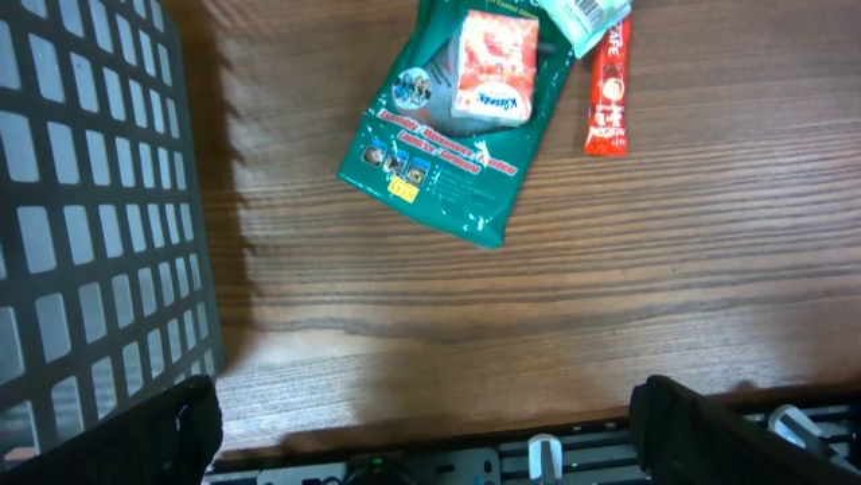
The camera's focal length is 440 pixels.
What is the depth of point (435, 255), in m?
0.36
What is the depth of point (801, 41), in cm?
34.6
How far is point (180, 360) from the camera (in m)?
0.27
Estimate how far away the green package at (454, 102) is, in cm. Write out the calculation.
True size: about 12.4 cm
Edges: (388, 77), (539, 136)
Size in pixels = sqrt((539 - 388)^2 + (136 - 77)^2) = 162 px
Distance = focal length * true size / size in pixels = 440 * 12.4 / 162 = 33.7 cm
